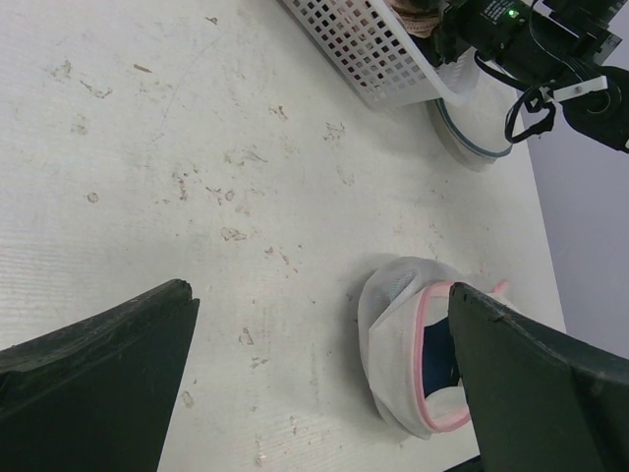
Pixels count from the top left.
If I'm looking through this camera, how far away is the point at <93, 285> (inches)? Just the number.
10.5
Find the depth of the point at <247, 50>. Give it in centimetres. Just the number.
39.3
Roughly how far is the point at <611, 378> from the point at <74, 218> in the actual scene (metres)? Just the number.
0.284
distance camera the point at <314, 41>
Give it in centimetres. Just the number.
45.6
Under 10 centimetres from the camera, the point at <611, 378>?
Yes.
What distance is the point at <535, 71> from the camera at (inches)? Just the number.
15.0
